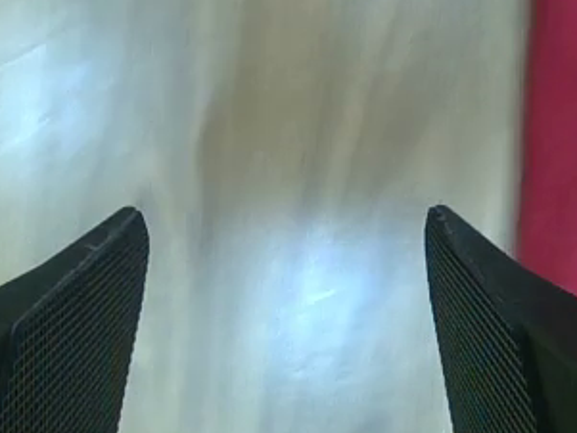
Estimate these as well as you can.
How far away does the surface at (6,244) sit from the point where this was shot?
7.3 inches
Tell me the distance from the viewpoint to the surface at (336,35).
6.5 inches
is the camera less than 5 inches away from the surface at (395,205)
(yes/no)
no
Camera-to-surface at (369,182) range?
7.0 inches
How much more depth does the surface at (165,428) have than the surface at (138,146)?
1.2 inches
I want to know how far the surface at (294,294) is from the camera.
7.5 inches
